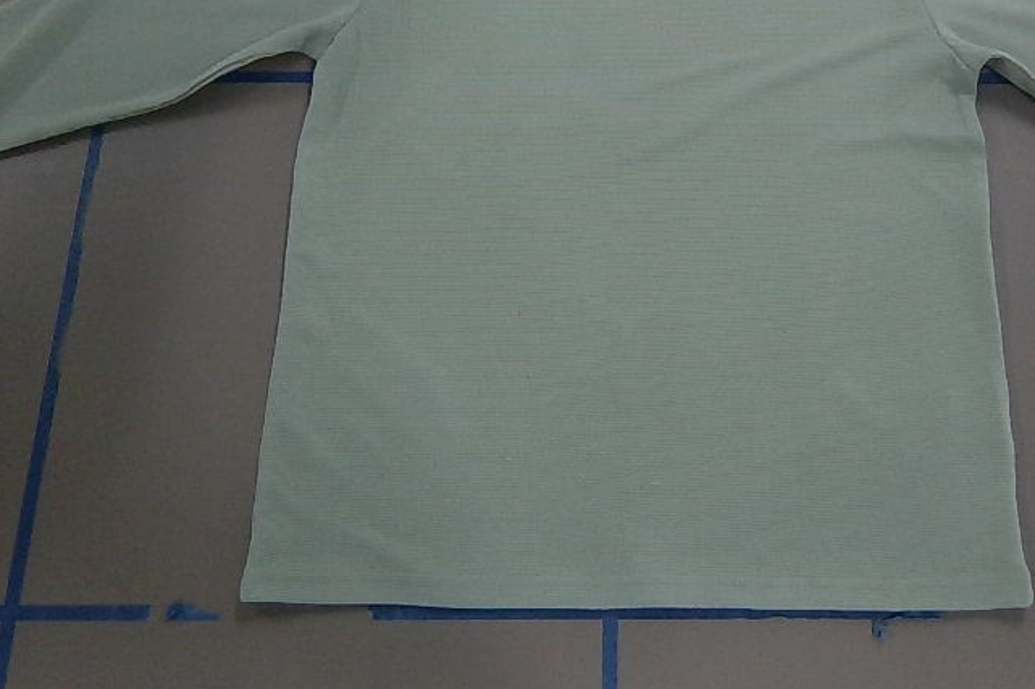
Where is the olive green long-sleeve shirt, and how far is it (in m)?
(640, 239), 0.852 m
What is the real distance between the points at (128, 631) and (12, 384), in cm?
19.9
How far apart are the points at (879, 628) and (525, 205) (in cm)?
39.0
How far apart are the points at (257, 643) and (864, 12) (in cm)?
65.0
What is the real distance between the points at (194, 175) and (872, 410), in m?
0.538
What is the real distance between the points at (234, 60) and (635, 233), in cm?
34.1
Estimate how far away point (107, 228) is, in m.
0.851
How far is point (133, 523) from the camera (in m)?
0.771
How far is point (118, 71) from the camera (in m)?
0.893
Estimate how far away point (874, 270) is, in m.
0.842
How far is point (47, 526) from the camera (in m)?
0.771
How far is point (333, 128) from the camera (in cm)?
87.9
